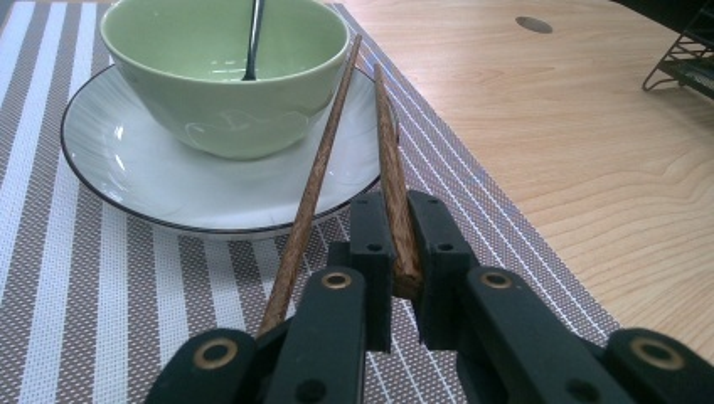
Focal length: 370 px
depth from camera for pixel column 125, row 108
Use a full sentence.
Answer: The range from the camera to pixel column 125, row 108 is 21.9 centimetres.
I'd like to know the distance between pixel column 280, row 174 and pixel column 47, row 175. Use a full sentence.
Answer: The Euclidean distance from pixel column 280, row 174 to pixel column 47, row 175 measures 12.4 centimetres.
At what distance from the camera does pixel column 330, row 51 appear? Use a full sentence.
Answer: Along the camera's viewing axis, pixel column 330, row 51 is 21.6 centimetres out.
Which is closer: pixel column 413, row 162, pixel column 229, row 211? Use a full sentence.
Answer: In the depth comparison of pixel column 413, row 162 and pixel column 229, row 211, the closer one is pixel column 229, row 211.
